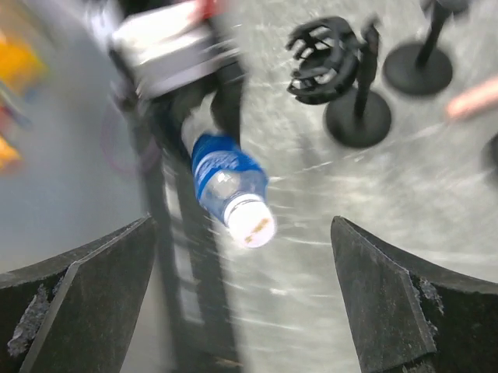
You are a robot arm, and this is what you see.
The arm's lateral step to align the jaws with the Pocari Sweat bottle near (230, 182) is 0.5 in to the left.
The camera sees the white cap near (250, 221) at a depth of 7.8 in.
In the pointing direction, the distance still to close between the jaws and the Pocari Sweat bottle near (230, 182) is 2.3 in.
